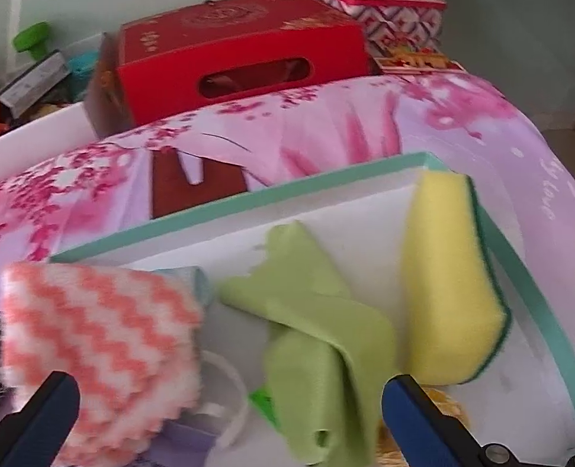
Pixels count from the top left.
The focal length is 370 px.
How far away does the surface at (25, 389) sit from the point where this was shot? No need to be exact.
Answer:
It's about 4 in away.
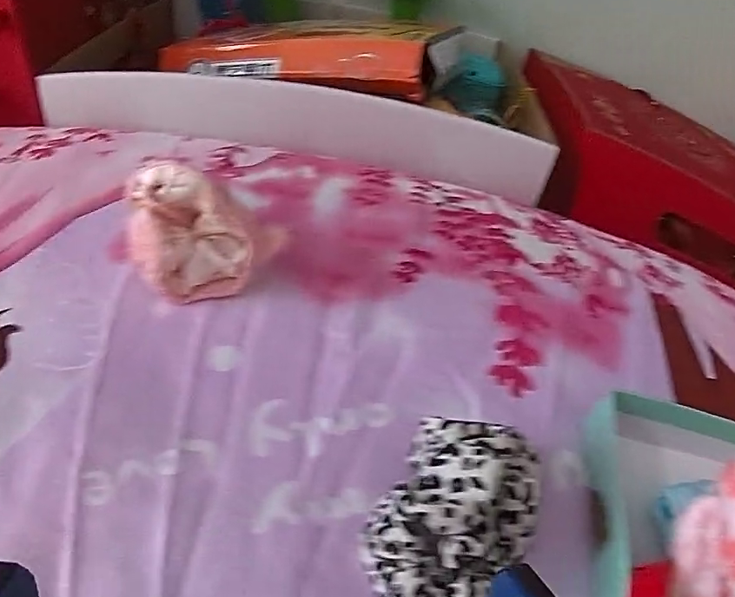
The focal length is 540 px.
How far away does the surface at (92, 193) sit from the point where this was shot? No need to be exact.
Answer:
It's about 12 in away.
